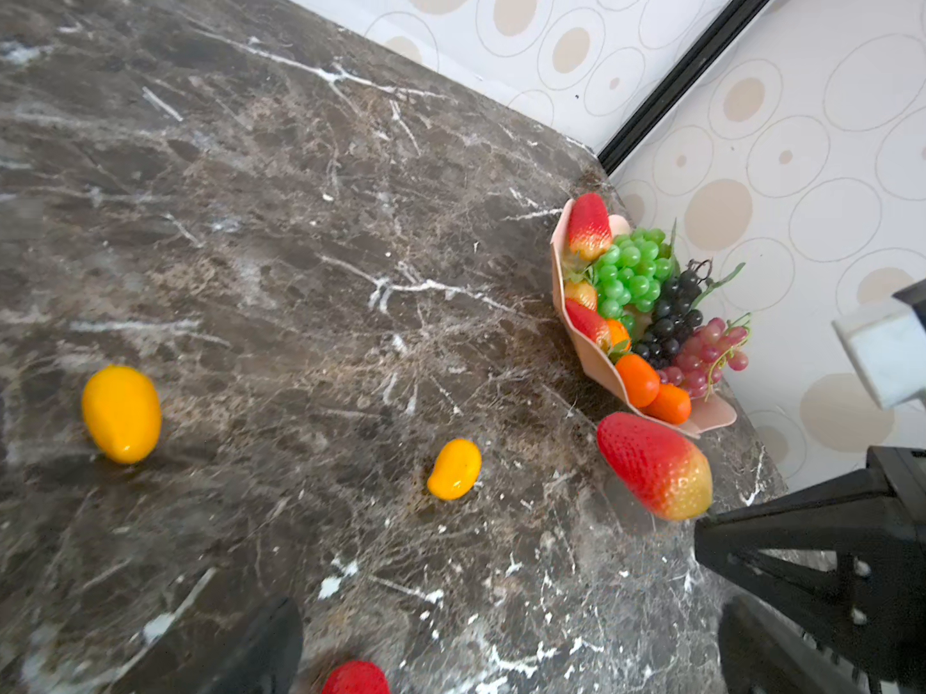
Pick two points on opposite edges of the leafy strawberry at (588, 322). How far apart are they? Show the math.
Real size ≈ 5.0 cm
Endpoints: (565, 305), (612, 340)
Apparent size = sqrt((612 - 565)^2 + (340 - 305)^2) = 59 px
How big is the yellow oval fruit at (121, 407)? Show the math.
Real size ≈ 3.7 cm
Endpoints: (121, 366), (121, 463)
Apparent size = 463 - 366 = 97 px
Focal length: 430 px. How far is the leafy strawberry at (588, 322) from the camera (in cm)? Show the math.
Depth = focal length * real size / apparent size = 430 * 5.0 / 59 = 36.4 cm
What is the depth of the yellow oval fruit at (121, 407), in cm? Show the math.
Depth = focal length * real size / apparent size = 430 * 3.7 / 97 = 16.4 cm
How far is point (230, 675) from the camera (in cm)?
7.2
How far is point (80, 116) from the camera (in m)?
0.238
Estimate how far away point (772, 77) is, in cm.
63.5
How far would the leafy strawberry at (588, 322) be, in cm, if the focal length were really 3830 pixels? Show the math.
Depth = focal length * real size / apparent size = 3830 * 5.0 / 59 = 324.6 cm
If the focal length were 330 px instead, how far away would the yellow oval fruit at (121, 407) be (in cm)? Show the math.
Depth = focal length * real size / apparent size = 330 * 3.7 / 97 = 12.6 cm
